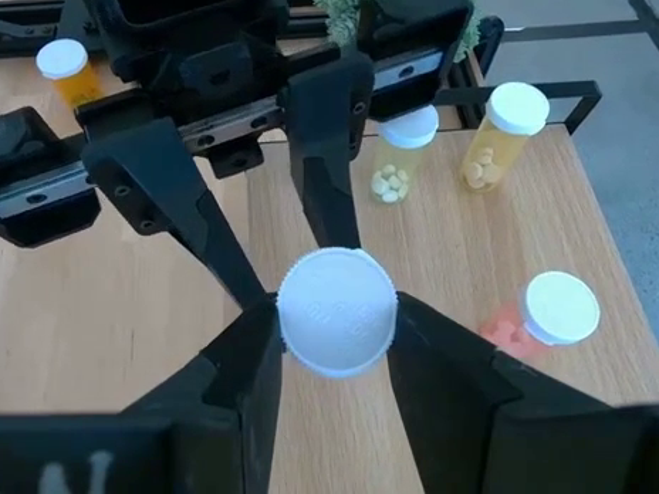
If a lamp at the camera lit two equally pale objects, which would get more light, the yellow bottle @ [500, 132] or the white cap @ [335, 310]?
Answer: the white cap
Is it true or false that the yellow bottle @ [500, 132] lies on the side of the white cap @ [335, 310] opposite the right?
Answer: false
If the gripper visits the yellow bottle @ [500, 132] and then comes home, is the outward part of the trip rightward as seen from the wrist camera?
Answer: yes
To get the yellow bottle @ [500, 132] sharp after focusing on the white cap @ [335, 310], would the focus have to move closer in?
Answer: no
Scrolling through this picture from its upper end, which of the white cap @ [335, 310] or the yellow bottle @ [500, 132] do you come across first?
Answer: the yellow bottle
